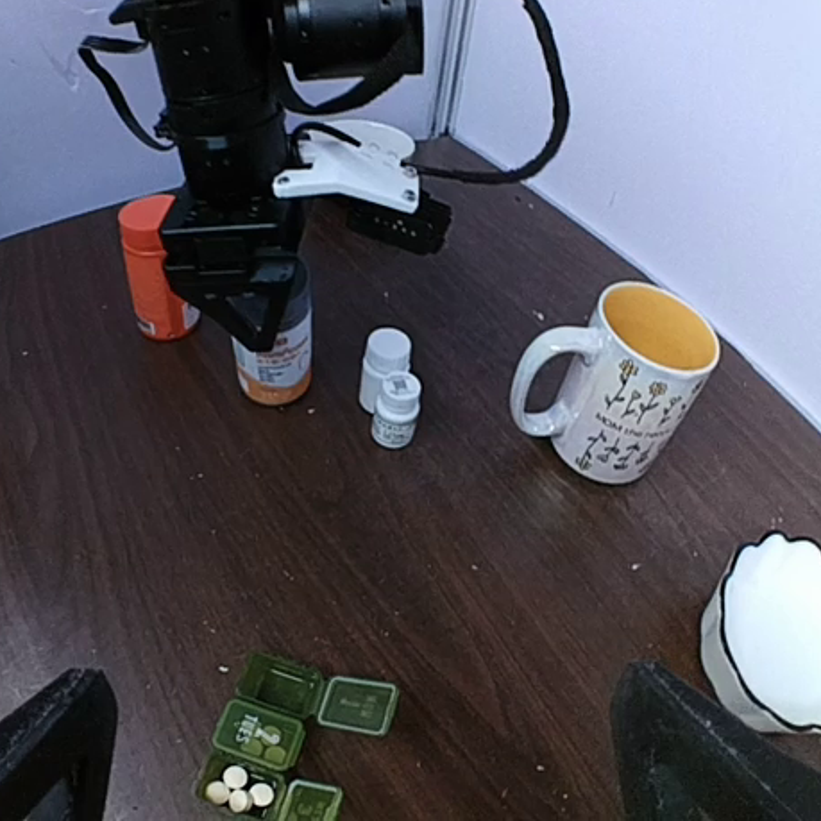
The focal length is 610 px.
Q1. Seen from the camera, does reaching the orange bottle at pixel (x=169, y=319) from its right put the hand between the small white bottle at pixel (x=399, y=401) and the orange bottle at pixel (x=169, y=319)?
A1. Yes

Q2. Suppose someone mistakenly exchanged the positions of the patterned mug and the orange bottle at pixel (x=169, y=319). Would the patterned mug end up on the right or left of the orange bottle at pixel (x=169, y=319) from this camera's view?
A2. Left

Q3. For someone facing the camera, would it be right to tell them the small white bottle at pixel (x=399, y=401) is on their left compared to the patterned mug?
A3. No

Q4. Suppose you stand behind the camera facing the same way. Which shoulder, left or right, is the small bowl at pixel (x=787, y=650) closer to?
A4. Right

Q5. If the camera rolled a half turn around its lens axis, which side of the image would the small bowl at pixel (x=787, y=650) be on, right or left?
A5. Left

